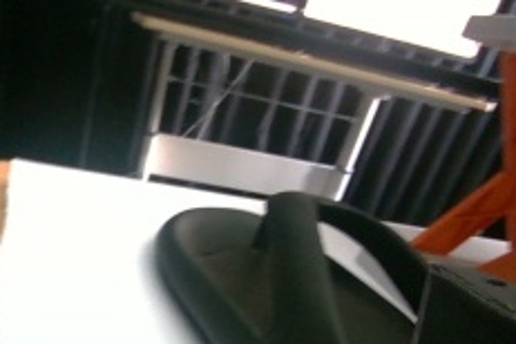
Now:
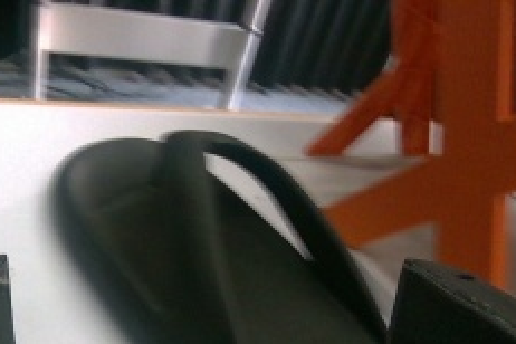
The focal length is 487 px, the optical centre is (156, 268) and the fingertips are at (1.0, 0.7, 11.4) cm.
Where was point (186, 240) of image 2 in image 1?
[292, 273]
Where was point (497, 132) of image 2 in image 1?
out of view
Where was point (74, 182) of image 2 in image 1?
[180, 232]
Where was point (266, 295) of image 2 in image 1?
out of view
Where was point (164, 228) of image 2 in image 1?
[264, 278]
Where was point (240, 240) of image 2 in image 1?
[343, 297]
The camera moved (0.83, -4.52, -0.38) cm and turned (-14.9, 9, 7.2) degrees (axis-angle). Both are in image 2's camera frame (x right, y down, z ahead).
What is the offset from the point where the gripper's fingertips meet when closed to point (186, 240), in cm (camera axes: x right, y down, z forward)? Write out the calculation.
Match in image 1: (292, 273)
Lens distortion: small
Without the rotation = (292, 273) rotated by (14.9, -9, -7.2) degrees = (207, 133)
Parallax in y = 133 − 240 = -107 px
Pixels from centre = 133 − 268 = -135 px
Depth = (focal length × move down − pixels from centre × move ahead) ÷ parallax = (487 × (-4.52) − (-135) × (-0.38)) ÷ (-107) = (-2201.24 − 51.3) ÷ (-107) = -2252.54 ÷ (-107) = 21.1 cm
Right of the camera = (x − centre x) × depth ÷ focal length = (186 − 156) × 21.1 ÷ 487 = 1.3 cm
Down from the camera = (y − centre y) × depth ÷ focal length = (240 − 268) × 21.1 ÷ 487 = -1.2 cm
From the fingertips = (right, down, depth) − fingertips = (1.3, -1.2, 21.1) − (1.0, 0.7, 11.4) = (0.3, -1.9, 9.7) cm
Would the fingertips close on that exact spot? no
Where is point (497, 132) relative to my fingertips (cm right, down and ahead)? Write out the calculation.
Match in image 1: out of view, so can't triangulate
Estimated depth ≈ 21.0 cm
Right of the camera ≈ 14.9 cm
Down from the camera ≈ -5.9 cm
From the fingertips = (right, down, depth) − fingertips = (14.9, -5.9, 21.0) − (1.0, 0.7, 11.4) = (13.9, -6.6, 9.6) cm
Would the fingertips close on that exact spot? no
